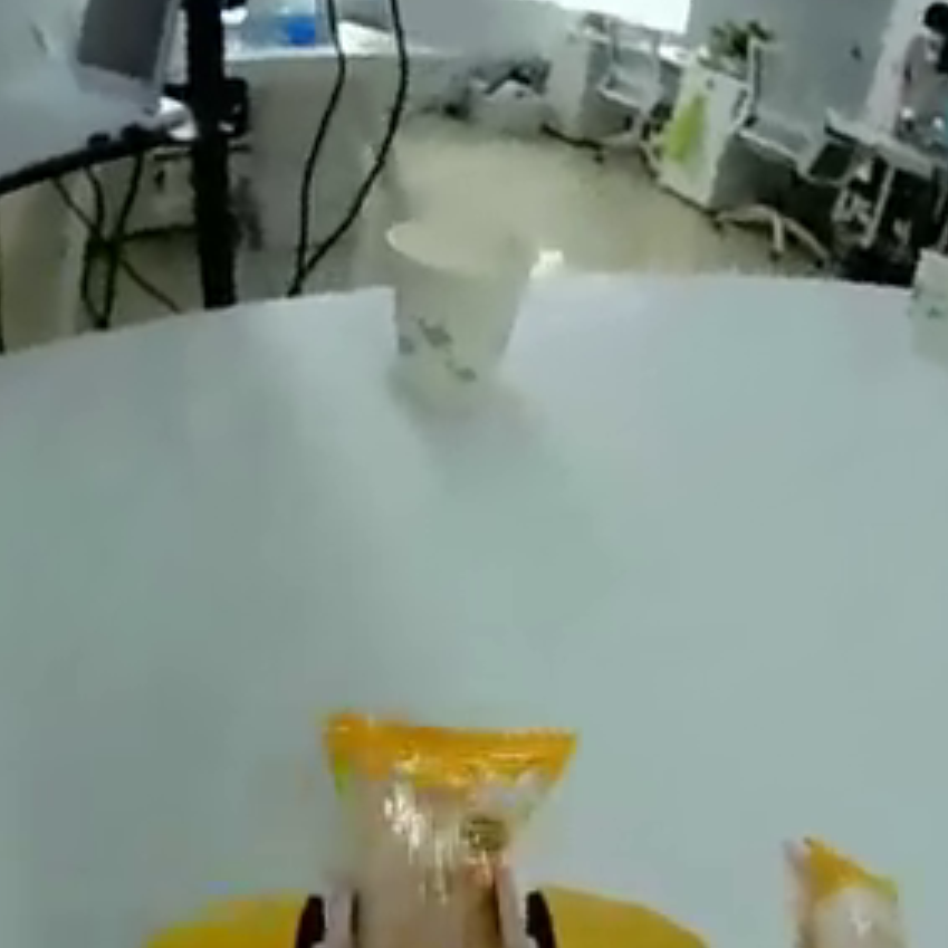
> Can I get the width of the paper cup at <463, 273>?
I'd estimate 2.3 inches.
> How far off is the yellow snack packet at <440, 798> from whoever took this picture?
5.2 inches from the camera.
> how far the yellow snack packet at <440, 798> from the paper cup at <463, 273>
The distance is about 10.0 inches.
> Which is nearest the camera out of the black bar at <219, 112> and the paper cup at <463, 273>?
It looks like the paper cup is nearer.
